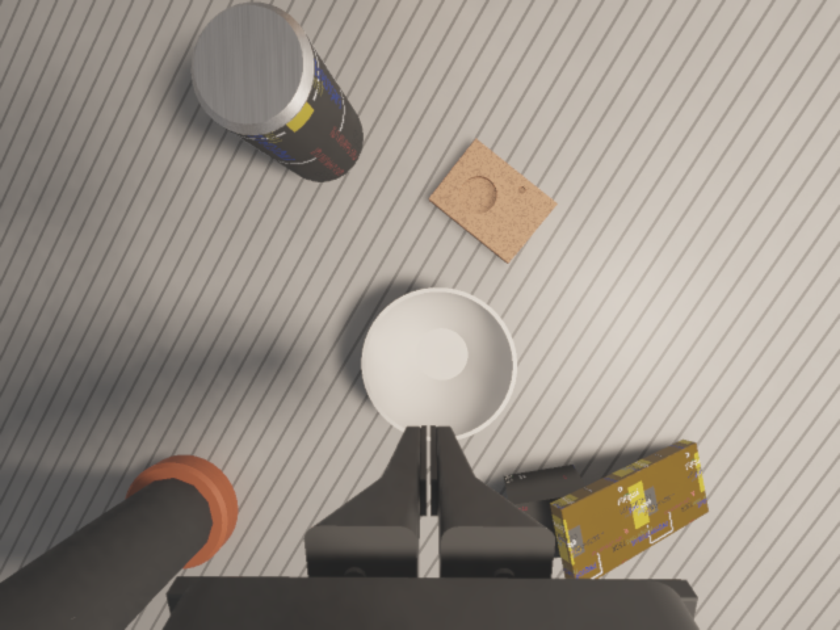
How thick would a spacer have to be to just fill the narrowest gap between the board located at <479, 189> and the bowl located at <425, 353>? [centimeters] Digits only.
4.6

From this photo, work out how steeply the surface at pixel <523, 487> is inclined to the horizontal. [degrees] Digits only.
90

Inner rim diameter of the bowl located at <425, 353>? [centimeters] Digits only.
9.9

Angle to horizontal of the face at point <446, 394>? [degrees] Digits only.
50

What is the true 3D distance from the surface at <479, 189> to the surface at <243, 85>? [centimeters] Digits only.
17.2

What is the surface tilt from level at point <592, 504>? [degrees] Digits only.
30

